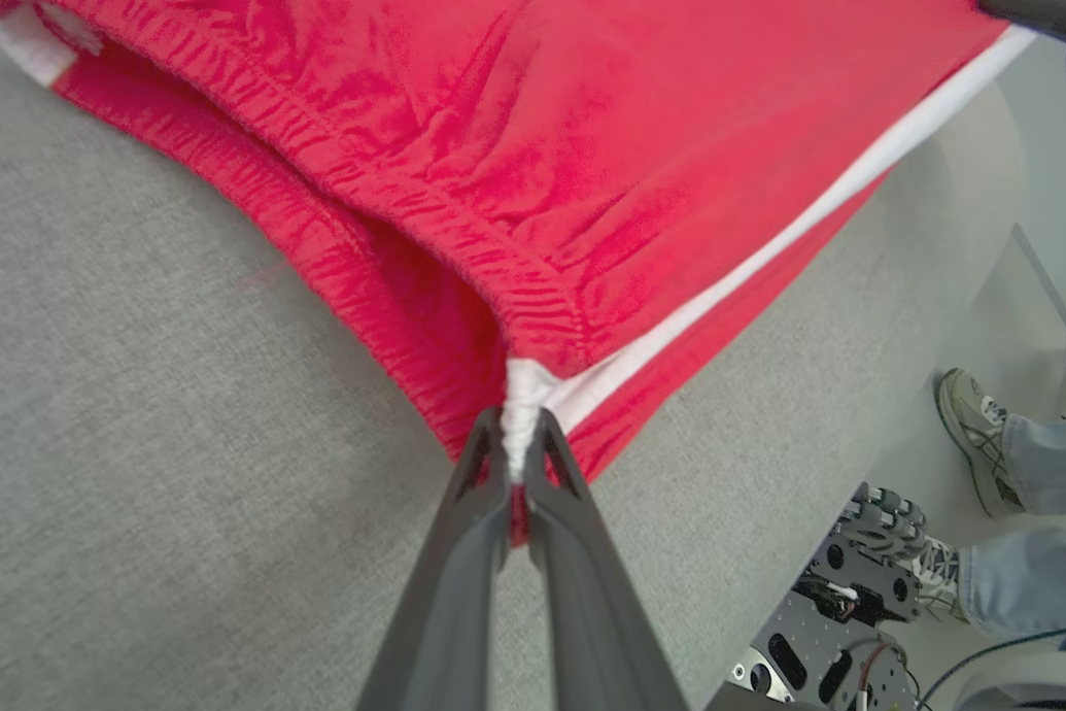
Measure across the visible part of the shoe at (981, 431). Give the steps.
Real size: about 27.8 cm
Opposite edges: (952, 369), (1020, 513)
Size in the image = sqrt((1020 - 952)^2 + (513 - 369)^2) = 159 px
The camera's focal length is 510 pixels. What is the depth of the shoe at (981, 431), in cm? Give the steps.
Distance from the camera = focal length * real size / size in the image = 510 * 27.8 / 159 = 89.2 cm
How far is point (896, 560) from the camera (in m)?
0.522
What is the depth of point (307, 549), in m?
0.139
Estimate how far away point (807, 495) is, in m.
0.238
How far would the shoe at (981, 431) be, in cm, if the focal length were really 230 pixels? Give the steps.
Distance from the camera = focal length * real size / size in the image = 230 * 27.8 / 159 = 40.2 cm
